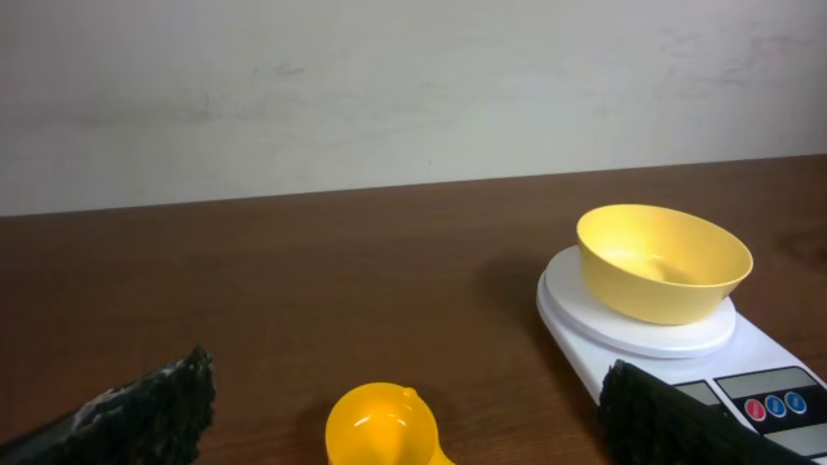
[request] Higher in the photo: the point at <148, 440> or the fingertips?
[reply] the fingertips
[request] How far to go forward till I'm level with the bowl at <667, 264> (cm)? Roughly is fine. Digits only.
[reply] 24
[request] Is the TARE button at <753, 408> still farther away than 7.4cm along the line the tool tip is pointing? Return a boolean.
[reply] true
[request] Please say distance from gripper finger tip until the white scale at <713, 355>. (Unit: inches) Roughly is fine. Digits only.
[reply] 12
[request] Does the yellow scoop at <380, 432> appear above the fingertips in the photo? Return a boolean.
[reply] false
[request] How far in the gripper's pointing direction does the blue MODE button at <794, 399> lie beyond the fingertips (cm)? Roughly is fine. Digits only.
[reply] 12
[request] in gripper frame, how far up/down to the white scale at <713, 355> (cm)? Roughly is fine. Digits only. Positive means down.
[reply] 14
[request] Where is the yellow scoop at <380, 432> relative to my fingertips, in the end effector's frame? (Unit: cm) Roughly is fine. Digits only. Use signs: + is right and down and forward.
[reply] [-2, 15, 11]
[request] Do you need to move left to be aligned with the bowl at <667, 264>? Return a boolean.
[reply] false
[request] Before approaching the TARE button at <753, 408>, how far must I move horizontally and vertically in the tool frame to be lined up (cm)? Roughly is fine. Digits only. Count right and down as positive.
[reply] [22, 15]
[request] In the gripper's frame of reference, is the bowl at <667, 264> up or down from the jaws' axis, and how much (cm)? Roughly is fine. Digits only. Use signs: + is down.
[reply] 11
